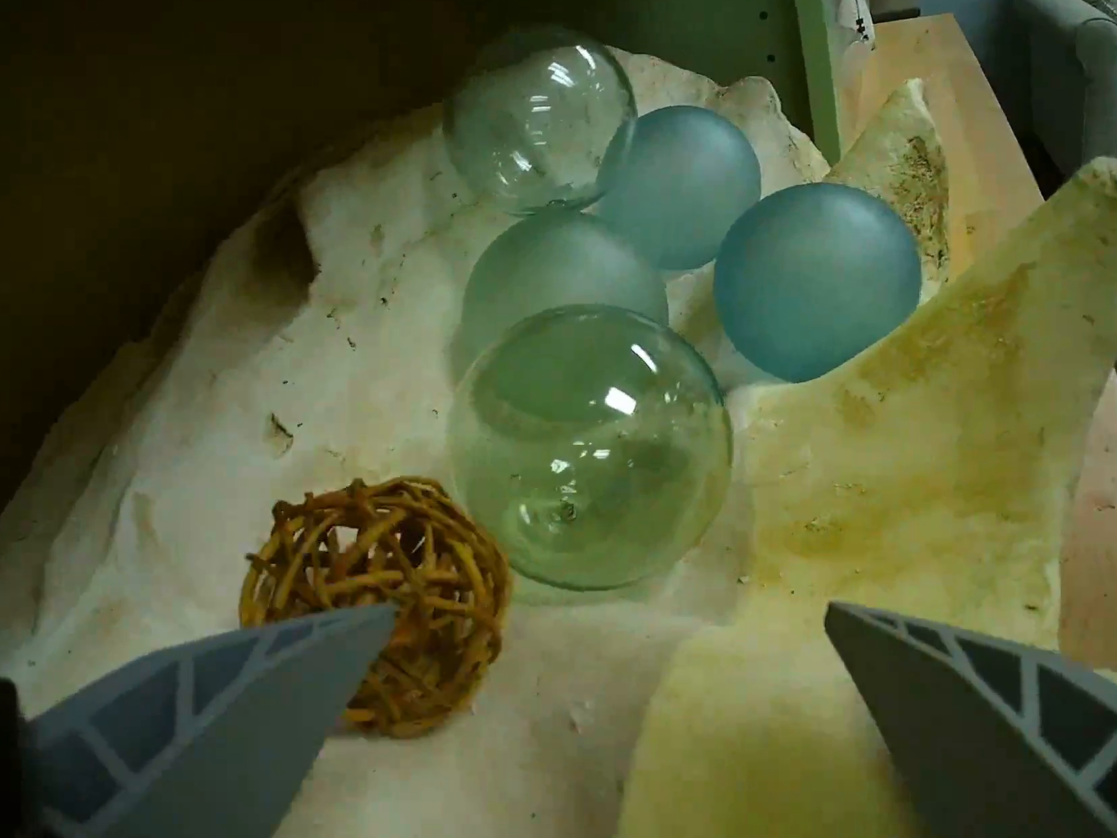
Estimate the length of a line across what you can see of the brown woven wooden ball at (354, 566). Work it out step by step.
Actual size ~ 8.1 cm
Edge pixels: (284, 501), (479, 681)
Size in pixels = sqrt((479 - 284)**2 + (681 - 501)**2) = 265 px
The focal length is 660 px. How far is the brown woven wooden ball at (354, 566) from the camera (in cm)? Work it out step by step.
Distance from the camera = focal length * actual size / size in pixels = 660 * 8.1 / 265 = 20.2 cm
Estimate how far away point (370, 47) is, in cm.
43.6
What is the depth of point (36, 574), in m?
0.180
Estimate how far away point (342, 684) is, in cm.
9.5
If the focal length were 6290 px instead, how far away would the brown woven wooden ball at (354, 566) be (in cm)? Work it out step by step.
Distance from the camera = focal length * actual size / size in pixels = 6290 * 8.1 / 265 = 192.3 cm
